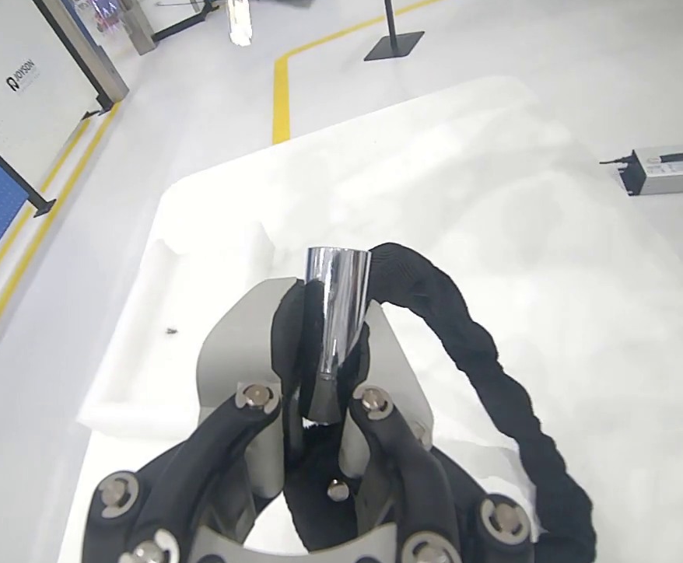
> Please tell me the depth of the shallow tray at (142,330) as seen from the camera. I need it in cm. Just the number.
41.3
> Check if the spot at (290,125) is closer to camera than the lock at (337,308).
no
> Between the spot at (45,421) and the spot at (490,174), which is at greater depth?
spot at (45,421)
> I need to know which of the spot at (562,162) and the spot at (583,396) is farther from the camera.
spot at (562,162)
> How far does the camera sit from the spot at (200,126), in cm? Just the number.
238.8
> Depth reading at the spot at (57,218), in cm? Just the number.
216.9
